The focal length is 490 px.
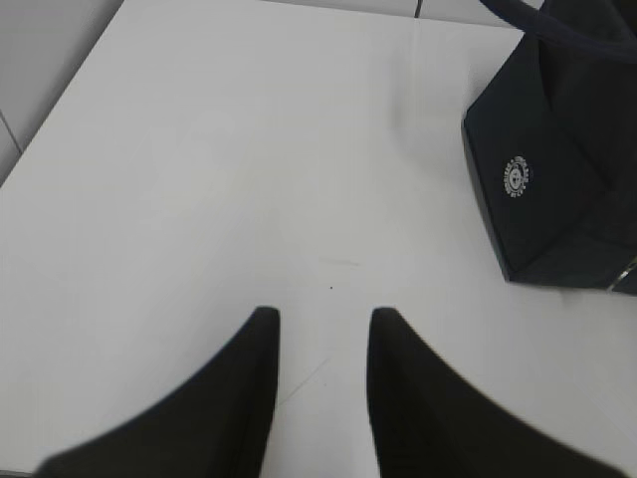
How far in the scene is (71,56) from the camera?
57.5 centimetres

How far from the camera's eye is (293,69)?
1.950ft

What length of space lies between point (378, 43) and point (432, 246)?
33.3 cm

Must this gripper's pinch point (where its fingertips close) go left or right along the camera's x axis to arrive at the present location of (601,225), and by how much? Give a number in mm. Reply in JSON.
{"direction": "right", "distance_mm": 193}

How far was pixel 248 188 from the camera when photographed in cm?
46.3

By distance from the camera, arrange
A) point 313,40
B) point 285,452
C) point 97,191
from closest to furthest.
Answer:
point 285,452, point 97,191, point 313,40

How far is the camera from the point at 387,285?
403mm

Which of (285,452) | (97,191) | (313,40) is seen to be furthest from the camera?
(313,40)

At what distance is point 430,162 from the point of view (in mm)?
502

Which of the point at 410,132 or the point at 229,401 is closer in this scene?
the point at 229,401

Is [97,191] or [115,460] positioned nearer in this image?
[115,460]

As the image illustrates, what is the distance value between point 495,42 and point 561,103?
1.107 feet

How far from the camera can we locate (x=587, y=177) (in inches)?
13.39

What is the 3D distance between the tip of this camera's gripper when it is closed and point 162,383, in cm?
25.7

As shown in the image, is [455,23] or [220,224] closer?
[220,224]

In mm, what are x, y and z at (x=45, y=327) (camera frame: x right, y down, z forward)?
(-199, 76, 361)

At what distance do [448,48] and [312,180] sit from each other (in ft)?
1.02

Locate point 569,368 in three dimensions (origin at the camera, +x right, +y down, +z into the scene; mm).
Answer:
(186, 108, 366)

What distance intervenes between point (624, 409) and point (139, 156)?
1.497 ft

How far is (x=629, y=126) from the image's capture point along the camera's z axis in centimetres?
31.3

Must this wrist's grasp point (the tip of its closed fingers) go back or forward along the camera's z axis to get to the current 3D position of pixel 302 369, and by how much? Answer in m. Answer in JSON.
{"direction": "forward", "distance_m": 0.231}

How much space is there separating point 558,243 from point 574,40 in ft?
0.47

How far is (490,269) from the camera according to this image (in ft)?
1.38

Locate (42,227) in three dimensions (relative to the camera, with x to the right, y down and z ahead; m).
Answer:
(-0.233, 0.004, 0.417)

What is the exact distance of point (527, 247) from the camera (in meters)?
0.39

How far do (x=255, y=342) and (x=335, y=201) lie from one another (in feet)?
1.21

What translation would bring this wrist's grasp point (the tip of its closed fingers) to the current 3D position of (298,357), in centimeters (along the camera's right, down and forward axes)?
(-1.7, 6.6, 23.7)
